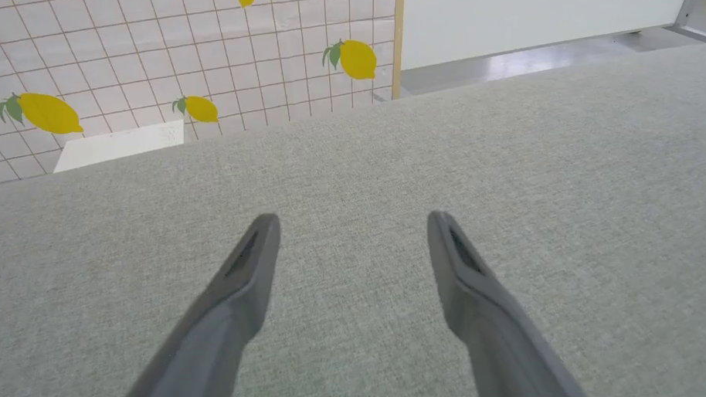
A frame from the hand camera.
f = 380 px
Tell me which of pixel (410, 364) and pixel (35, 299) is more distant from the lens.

pixel (35, 299)

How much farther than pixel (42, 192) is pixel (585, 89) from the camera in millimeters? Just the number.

75

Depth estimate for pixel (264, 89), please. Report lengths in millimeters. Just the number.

772

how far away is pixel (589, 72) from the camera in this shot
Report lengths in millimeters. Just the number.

363

